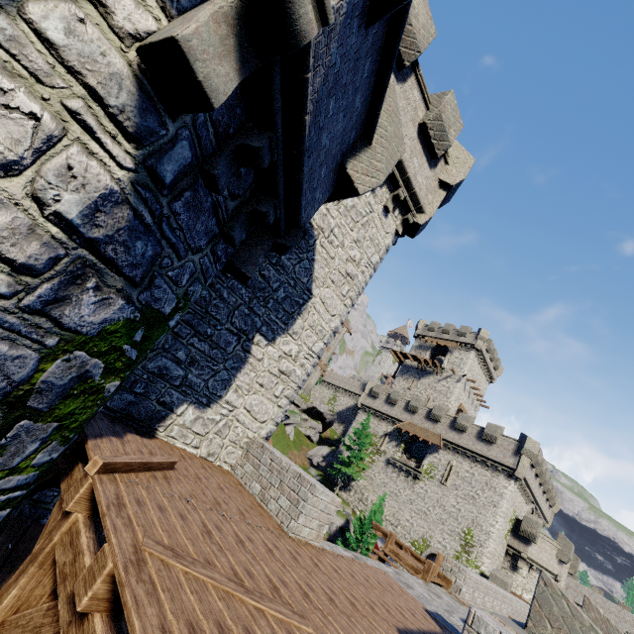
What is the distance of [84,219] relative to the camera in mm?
2484

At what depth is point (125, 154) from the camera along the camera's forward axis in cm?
253

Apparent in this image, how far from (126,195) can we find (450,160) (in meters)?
12.6

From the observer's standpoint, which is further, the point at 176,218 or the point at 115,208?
the point at 176,218

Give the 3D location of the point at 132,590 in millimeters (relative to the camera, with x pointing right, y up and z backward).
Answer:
(-1347, -1996, -2311)

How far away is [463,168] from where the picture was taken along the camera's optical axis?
475 inches

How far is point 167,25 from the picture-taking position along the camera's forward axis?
2436 mm

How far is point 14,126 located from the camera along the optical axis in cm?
200

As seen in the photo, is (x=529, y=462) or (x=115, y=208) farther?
(x=529, y=462)

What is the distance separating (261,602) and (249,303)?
18.5 feet

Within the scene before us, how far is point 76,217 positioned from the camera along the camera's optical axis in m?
2.42

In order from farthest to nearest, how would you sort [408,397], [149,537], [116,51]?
[408,397], [149,537], [116,51]

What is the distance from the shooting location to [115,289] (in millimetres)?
3180

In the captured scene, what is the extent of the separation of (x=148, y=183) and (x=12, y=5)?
120cm

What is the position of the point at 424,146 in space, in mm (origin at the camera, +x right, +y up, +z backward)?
(3738, 5942, -11023)

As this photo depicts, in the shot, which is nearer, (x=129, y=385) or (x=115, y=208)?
(x=115, y=208)

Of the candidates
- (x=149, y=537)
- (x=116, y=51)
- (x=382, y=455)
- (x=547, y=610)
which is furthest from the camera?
(x=382, y=455)

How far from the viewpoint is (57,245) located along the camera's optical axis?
241cm

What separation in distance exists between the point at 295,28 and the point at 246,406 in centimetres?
732

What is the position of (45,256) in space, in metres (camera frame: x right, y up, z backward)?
(-2.03, 0.45, -2.36)

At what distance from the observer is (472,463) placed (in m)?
33.0

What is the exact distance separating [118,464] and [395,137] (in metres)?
7.22

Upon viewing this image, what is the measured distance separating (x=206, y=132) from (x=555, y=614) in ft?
28.1
